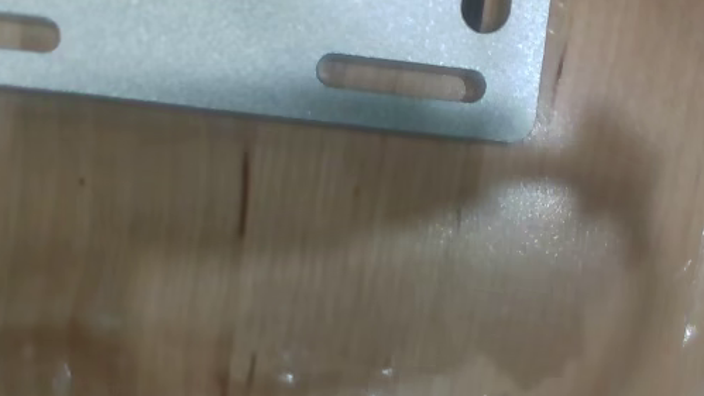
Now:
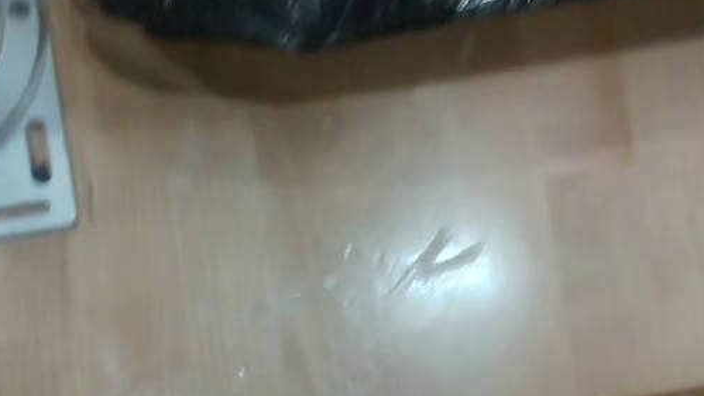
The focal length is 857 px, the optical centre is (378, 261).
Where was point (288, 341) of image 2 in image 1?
out of view
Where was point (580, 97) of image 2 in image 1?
out of view
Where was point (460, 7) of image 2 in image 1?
out of view
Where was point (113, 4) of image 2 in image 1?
out of view
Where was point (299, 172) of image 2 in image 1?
out of view
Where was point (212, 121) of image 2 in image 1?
out of view
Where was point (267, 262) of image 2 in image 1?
out of view
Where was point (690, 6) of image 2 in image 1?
out of view
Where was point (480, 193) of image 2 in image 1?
out of view
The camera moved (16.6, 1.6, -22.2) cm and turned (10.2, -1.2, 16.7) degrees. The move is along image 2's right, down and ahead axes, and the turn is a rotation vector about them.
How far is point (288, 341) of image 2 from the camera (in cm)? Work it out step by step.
In image 1: out of view, so can't triangulate
Depth by eye ≈ 39.9 cm
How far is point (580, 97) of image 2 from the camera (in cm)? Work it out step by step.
In image 1: out of view, so can't triangulate
Depth by eye ≈ 40.4 cm
